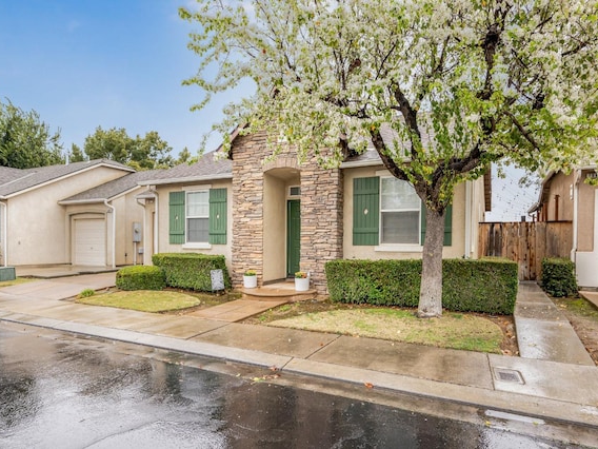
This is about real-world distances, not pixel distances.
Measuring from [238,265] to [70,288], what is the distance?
17.2 ft

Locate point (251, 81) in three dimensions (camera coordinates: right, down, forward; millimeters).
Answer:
(-930, -2759, 7470)

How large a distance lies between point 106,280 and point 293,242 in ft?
21.3

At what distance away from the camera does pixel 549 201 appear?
57.8 ft

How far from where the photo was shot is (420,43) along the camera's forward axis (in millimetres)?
6154

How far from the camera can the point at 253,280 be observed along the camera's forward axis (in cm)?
1050

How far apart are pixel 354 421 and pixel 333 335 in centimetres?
289

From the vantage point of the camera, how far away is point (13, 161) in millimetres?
29739

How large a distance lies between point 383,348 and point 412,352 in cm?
42

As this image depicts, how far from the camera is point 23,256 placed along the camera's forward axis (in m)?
16.7

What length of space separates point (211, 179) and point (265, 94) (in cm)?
507

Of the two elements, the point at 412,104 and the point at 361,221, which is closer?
the point at 412,104

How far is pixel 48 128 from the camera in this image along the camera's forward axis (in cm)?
3268

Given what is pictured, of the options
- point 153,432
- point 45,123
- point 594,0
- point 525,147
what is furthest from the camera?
point 45,123

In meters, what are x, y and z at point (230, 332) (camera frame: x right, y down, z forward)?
(-1.22, 1.90, 6.79)

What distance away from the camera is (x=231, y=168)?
39.3 ft

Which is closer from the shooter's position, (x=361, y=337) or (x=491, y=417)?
(x=491, y=417)

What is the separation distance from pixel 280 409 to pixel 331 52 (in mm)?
5497

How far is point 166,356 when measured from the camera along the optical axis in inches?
224

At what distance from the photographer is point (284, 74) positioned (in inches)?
275

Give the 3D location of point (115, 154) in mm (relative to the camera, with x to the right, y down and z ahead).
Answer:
(-17123, -6520, 35748)

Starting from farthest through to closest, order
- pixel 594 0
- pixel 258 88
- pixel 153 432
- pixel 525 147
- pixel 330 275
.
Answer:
pixel 330 275
pixel 258 88
pixel 525 147
pixel 594 0
pixel 153 432

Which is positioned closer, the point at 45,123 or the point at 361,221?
the point at 361,221
